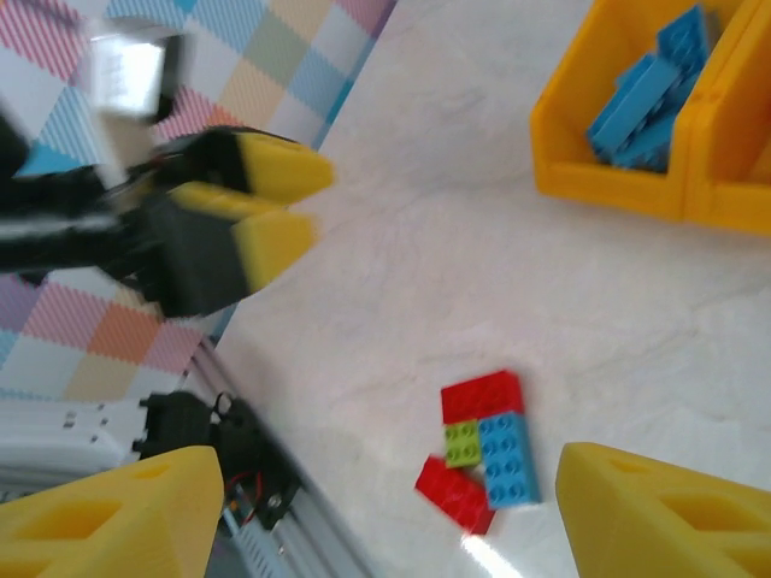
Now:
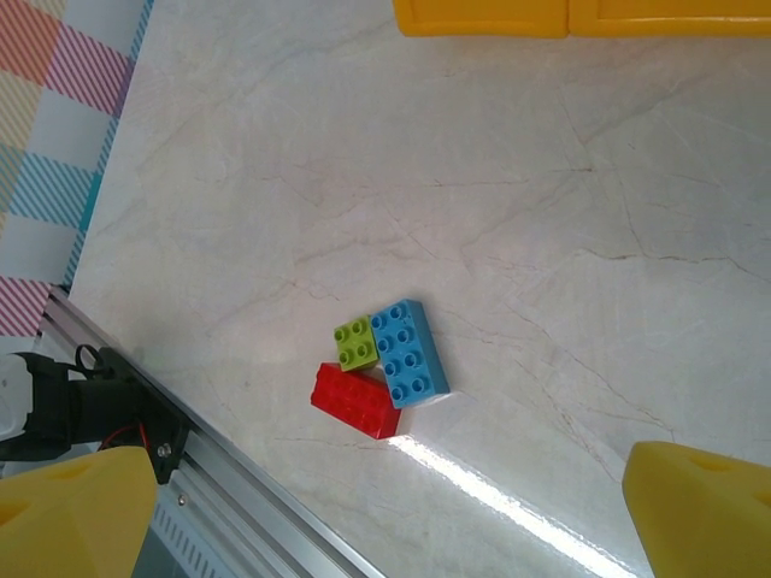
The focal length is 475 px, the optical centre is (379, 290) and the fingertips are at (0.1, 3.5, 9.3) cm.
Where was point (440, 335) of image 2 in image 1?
[540, 453]
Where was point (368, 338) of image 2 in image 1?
[474, 441]
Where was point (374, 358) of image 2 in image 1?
[477, 459]
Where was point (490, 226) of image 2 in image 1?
[597, 365]
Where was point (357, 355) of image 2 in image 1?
[462, 455]
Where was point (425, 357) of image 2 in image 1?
[524, 466]
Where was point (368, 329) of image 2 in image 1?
[475, 432]
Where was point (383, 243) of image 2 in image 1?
[498, 360]
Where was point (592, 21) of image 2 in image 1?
[705, 213]
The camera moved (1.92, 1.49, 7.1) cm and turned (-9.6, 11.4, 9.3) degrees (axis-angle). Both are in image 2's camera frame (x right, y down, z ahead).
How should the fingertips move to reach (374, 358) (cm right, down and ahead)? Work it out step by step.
In image 1: (477, 459)
Lens distortion: small, but the point shifts too little to triangulate reliably
Estimated depth ~ 31.4 cm
Right of the camera = (x - centre x) * depth / focal length = (374 - 379) * 31.4 / 475 = -0.3 cm
Down from the camera = (y - centre y) * depth / focal length = (358 - 290) * 31.4 / 475 = 4.5 cm
Offset = (right, down, depth) - fingertips = (-0.3, 4.5, 31.4) - (0.1, 3.5, 9.3) = (-0.4, 1.0, 22.1) cm
If I closed now, would that point be between the fingertips? no
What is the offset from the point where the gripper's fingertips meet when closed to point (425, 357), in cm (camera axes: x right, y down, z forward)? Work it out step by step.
In image 1: (524, 466)
Lens distortion: small, but the point shifts too little to triangulate reliably
Estimated depth ~ 29.2 cm
Right of the camera = (x - centre x) * depth / focal length = (425 - 379) * 29.2 / 475 = 2.8 cm
Down from the camera = (y - centre y) * depth / focal length = (357 - 290) * 29.2 / 475 = 4.1 cm
Offset = (right, down, depth) - fingertips = (2.8, 4.1, 29.2) - (0.1, 3.5, 9.3) = (2.7, 0.6, 19.9) cm
If I closed now, would that point be between the fingertips? no
